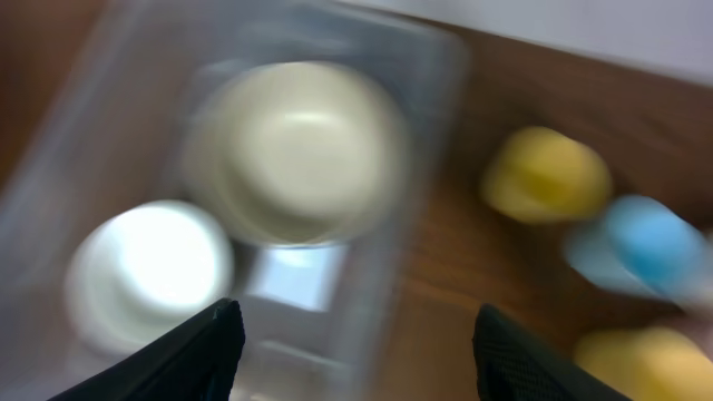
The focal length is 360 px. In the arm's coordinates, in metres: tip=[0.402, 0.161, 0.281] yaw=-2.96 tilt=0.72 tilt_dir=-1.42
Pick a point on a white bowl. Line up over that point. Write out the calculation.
White bowl: pixel (295, 165)
Spot straight below the gripper: (346, 313)
Error right in the picture ≈ -0.057 m
Error up in the picture ≈ 0.151 m
Picture right, in the arm's axes = (cos(yaw), sin(yaw)) = (cos(-2.96), sin(-2.96)) = (-0.984, -0.181)
Picture up, in the arm's axes = (-sin(yaw), cos(yaw)) = (0.181, -0.984)
Move = error right · picture right + error up · picture up = -0.057 · (-0.984, -0.181) + 0.151 · (0.181, -0.984) = (0.083, -0.138) m
Goal = tip + move = (0.402, 0.161) + (0.083, -0.138) = (0.485, 0.023) m
Length of the move = √(0.083² + (-0.138)²) = 0.161 m
Lined up to begin with (within 0.02 m)? 0.161 ≥ 0.02, so no
